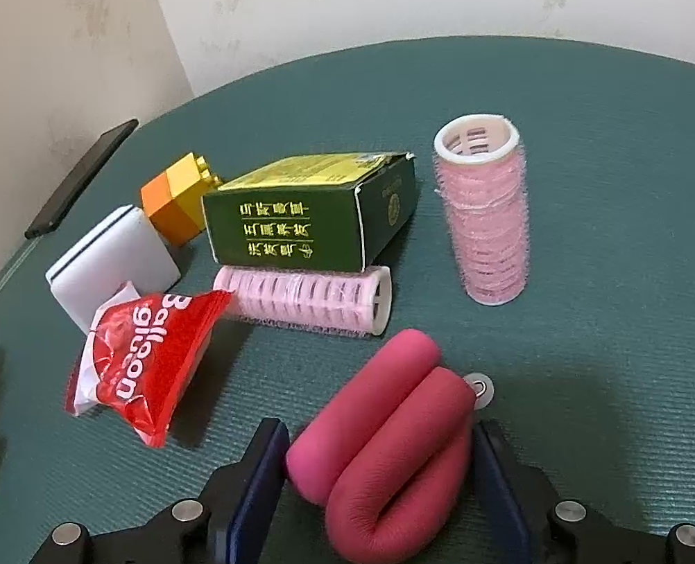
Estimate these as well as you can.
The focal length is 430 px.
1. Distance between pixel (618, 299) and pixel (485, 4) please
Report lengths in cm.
Close to 44.4 centimetres.
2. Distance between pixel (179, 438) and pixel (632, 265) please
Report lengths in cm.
Close to 19.5 centimetres.
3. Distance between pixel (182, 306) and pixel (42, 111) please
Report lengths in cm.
Close to 40.7 centimetres.
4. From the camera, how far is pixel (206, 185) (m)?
Close to 0.218 metres.
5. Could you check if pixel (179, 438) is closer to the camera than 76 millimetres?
No
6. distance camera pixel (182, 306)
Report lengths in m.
Looks like 0.154 metres.
